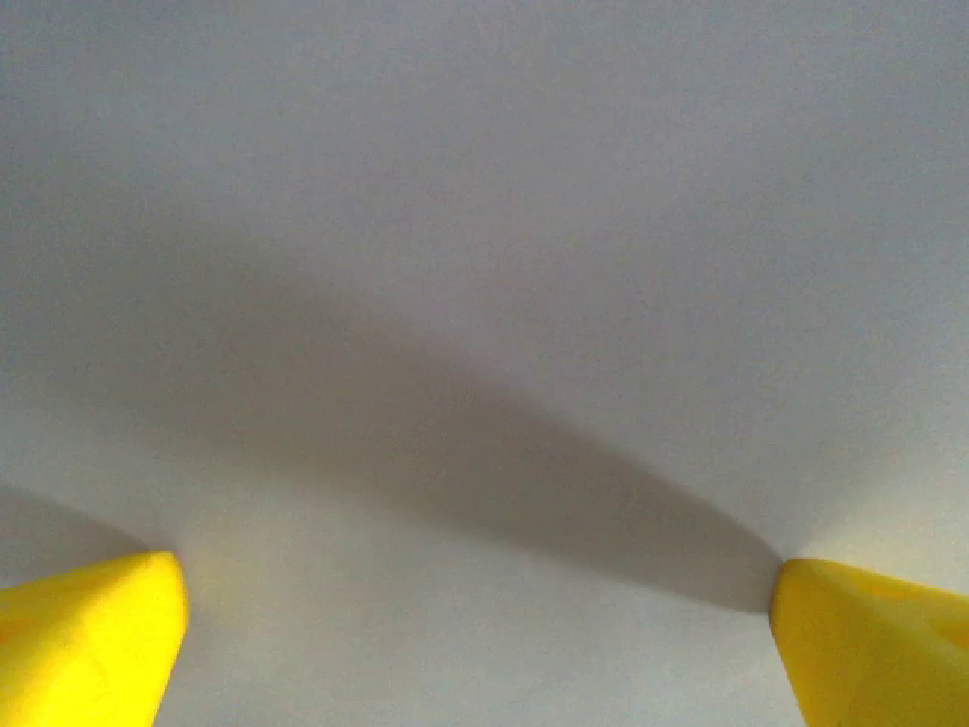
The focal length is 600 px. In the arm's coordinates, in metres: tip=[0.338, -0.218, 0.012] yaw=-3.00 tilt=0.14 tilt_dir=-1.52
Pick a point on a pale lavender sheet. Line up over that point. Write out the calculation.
Pale lavender sheet: at (485, 226)
Spot straight below the gripper: (479, 586)
Gap right in the image ~ 0.001 m
Gap up in the image ~ 0.055 m
Image right, in the arm's axes = (cos(yaw), sin(yaw)) = (cos(-3.00), sin(-3.00)) = (-0.990, -0.141)
Image up, in the arm's axes = (-sin(yaw), cos(yaw)) = (0.141, -0.990)
Move = gap right * image right + gap up * image up = 0.001 * (-0.990, -0.141) + 0.055 * (0.141, -0.990) = (0.007, -0.055) m
New position = tip + move = (0.338, -0.218) + (0.007, -0.055) = (0.345, -0.273) m
Distance to move = sqrt(0.007**2 + (-0.055)**2) = 0.055 m
Lined up already (within 0.02 m)? 0.055 >= 0.02, so no
